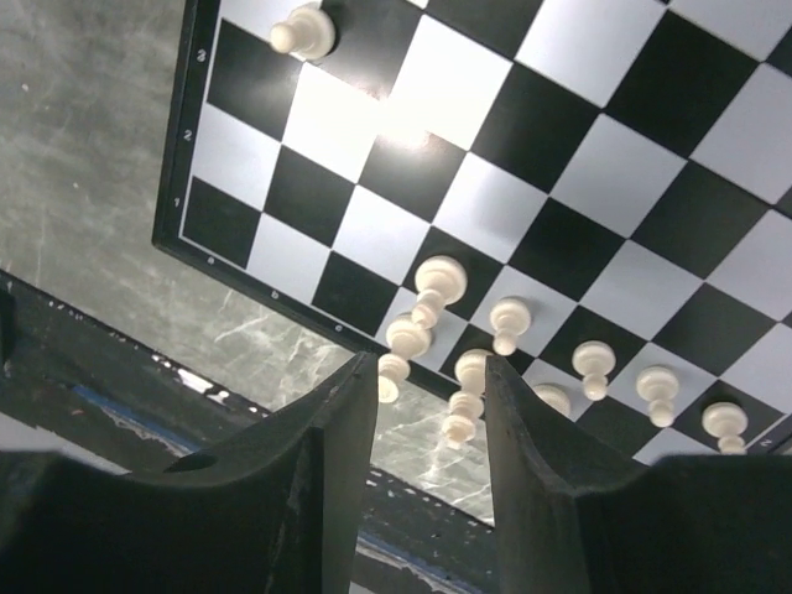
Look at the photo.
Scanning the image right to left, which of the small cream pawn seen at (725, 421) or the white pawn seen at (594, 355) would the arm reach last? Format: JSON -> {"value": "the white pawn"}
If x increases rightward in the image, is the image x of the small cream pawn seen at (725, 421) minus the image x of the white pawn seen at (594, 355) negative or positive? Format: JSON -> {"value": "positive"}
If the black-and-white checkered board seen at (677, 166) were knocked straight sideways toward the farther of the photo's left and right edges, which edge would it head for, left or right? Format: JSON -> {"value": "left"}
